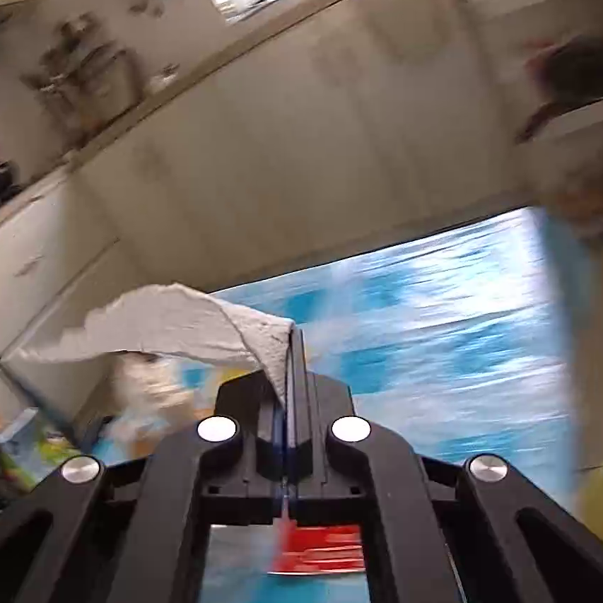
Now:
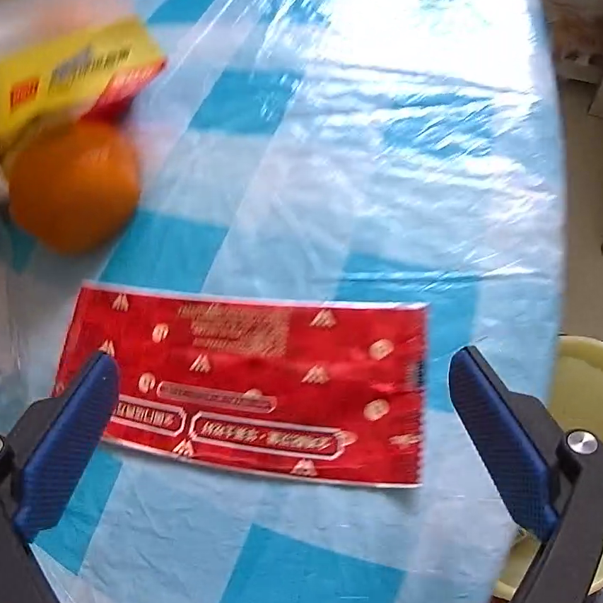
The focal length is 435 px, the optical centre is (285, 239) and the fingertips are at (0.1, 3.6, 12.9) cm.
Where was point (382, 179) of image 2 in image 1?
[455, 395]
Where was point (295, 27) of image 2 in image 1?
[383, 312]
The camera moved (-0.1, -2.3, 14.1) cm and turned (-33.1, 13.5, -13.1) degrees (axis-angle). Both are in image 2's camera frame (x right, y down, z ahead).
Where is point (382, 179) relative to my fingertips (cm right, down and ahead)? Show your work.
Same point in image 1: (455, 395)
Lens distortion: too large to triangulate
Depth: about 19.5 cm
Right of the camera = (x - centre x) * depth / focal length = (382 - 285) * 19.5 / 435 = 4.3 cm
Down from the camera = (y - centre y) * depth / focal length = (179 - 239) * 19.5 / 435 = -2.7 cm
Offset = (right, down, depth) - fingertips = (4.3, -2.7, 19.5) - (0.1, 3.6, 12.9) = (4.2, -6.3, 6.6) cm
Is that point where the fingertips would close? no
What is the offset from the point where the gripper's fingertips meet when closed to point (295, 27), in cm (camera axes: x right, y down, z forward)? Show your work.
Same point in image 1: (383, 312)
Lens distortion: too large to triangulate
Depth: about 27.5 cm
Right of the camera: about 0.6 cm
Down from the camera: about -14.6 cm
Offset = (right, down, depth) - fingertips = (0.6, -14.6, 27.5) - (0.1, 3.6, 12.9) = (0.5, -18.2, 14.6) cm
Is that point where the fingertips would close? no
